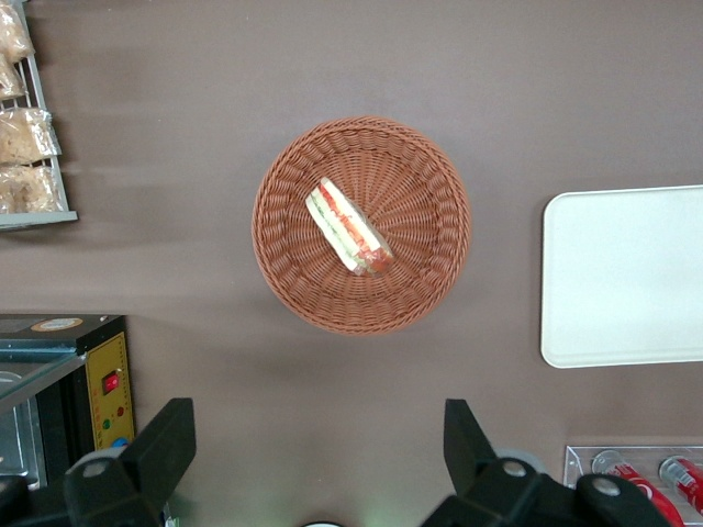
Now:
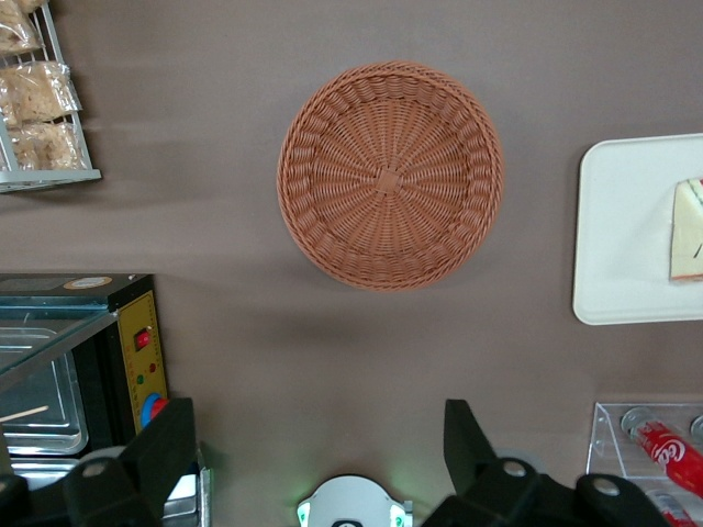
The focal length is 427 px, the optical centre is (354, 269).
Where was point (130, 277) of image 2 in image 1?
[101, 318]
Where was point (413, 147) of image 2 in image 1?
[385, 195]
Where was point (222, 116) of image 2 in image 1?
[200, 163]
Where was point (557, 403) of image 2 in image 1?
[529, 446]
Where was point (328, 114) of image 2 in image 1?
[303, 163]
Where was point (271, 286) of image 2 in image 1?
[245, 328]
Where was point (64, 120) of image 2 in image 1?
[42, 163]
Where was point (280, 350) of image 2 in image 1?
[253, 393]
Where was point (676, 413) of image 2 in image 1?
[644, 456]
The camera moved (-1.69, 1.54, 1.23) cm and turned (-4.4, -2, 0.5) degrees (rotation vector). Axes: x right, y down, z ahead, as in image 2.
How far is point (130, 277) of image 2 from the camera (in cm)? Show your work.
In image 1: (101, 318)
Lens distortion: small
Without the rotation = (101, 318) rotated by (4.4, 2, -0.5) degrees = (122, 286)
Disparity in y = 286 - 277 = 9 px, too small to triangulate
Depth by eye ≈ 63.3 cm
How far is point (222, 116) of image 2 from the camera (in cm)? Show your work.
In image 1: (200, 163)
Lens distortion: small
Without the rotation = (200, 163) rotated by (4.4, 2, -0.5) degrees = (212, 130)
Disparity in y = 130 - 116 = 14 px
Pixels from centre = 130 - 269 = -139 px
Depth = (focal length × move down - pixels from centre × move ahead) / disparity = (427 × 1.54 - (-139) × 1.23) / 14 = (657.58 - (-170.97)) / 14 = 828.55 / 14 = 59.2 cm
